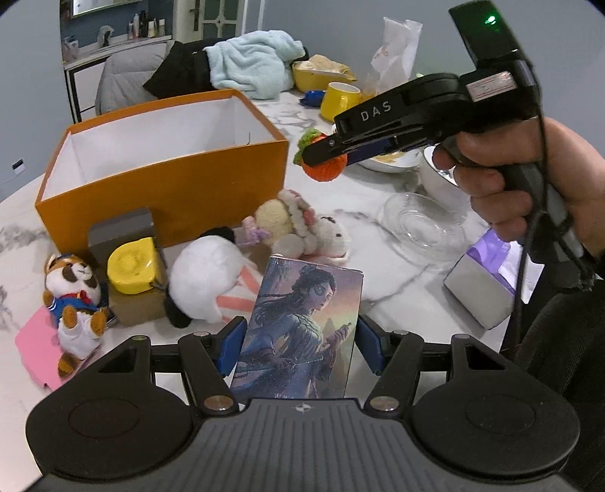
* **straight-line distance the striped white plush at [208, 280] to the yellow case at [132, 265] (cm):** 7.6
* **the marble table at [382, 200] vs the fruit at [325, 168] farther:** marble table
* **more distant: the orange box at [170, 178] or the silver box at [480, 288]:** silver box
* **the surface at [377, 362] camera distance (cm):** 10.3
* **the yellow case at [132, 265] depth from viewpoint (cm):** 22.4
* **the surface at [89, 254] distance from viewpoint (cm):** 26.2
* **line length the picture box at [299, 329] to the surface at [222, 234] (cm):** 19.0
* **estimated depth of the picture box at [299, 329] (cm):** 12.3
